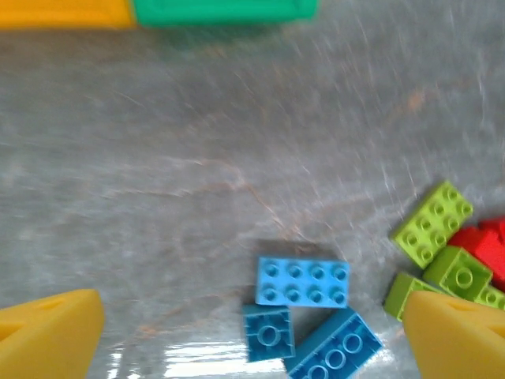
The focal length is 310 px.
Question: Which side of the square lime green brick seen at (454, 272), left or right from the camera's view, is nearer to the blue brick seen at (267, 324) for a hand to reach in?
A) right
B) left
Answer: B) left

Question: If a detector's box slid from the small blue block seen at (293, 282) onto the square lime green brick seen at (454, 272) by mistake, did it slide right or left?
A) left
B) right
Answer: B) right

